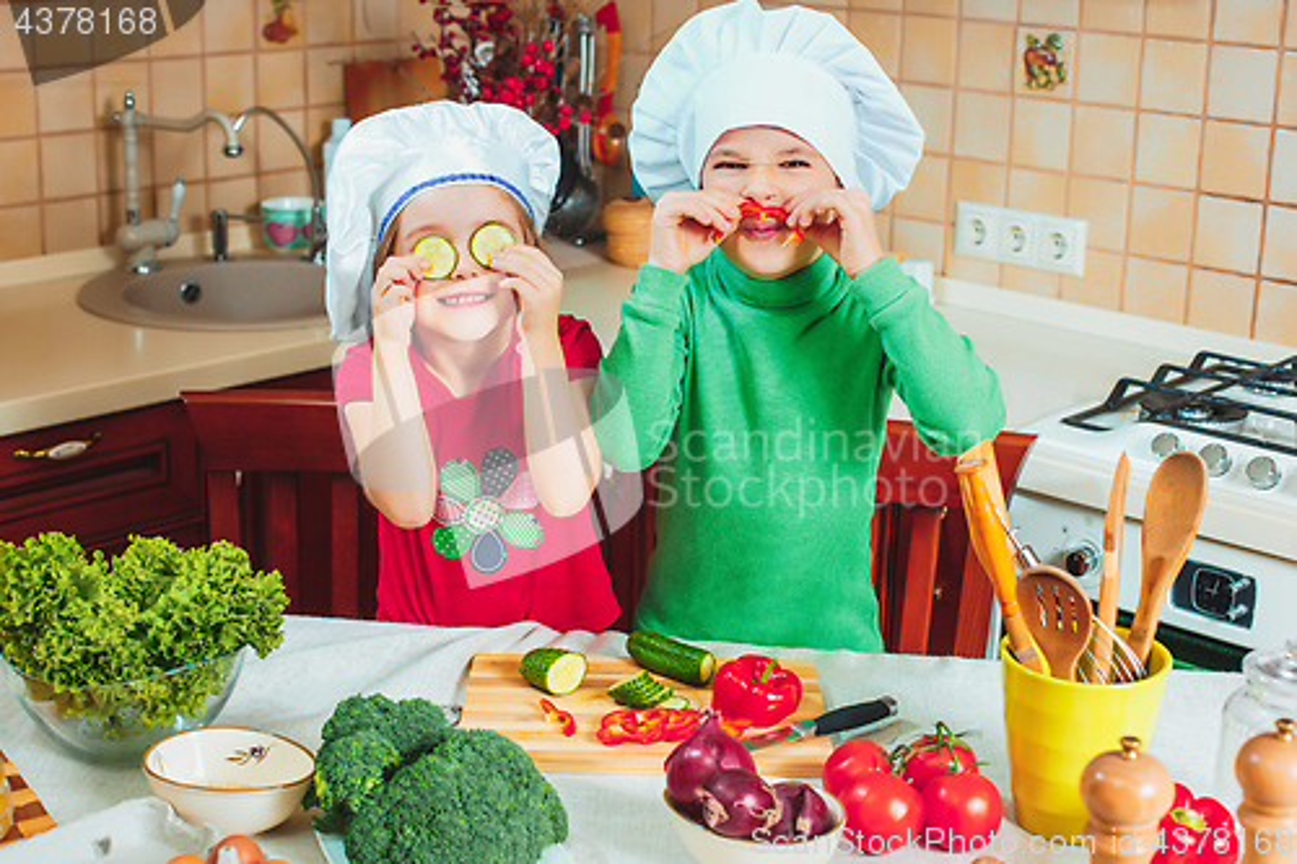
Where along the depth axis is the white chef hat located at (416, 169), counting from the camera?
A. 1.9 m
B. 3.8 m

A.

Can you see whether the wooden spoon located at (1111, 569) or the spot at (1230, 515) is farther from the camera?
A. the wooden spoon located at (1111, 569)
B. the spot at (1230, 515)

B.

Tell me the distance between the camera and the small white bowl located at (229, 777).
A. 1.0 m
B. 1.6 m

B.

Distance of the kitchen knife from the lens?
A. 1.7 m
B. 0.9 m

A.

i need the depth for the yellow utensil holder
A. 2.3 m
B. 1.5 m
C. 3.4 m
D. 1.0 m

B.

